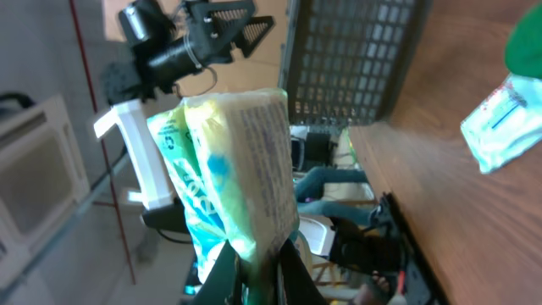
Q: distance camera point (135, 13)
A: The depth is 410 mm.
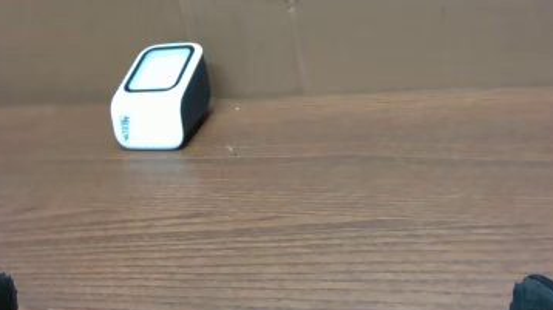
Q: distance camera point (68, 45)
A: The depth is 718 mm.
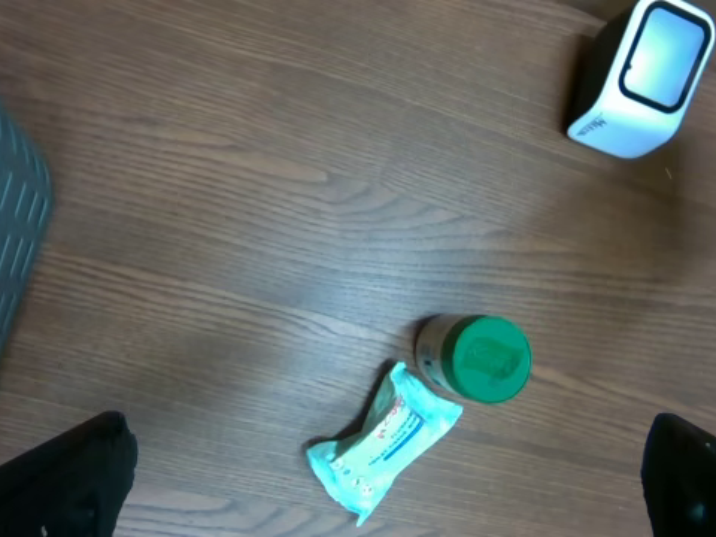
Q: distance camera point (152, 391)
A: The depth is 388 mm.
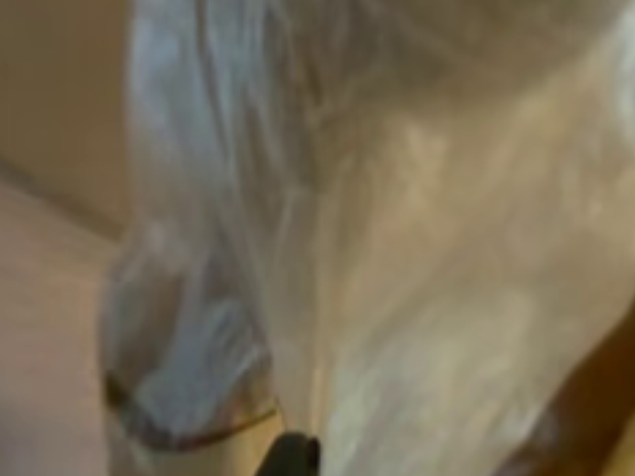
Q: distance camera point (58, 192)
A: The depth is 356 mm.
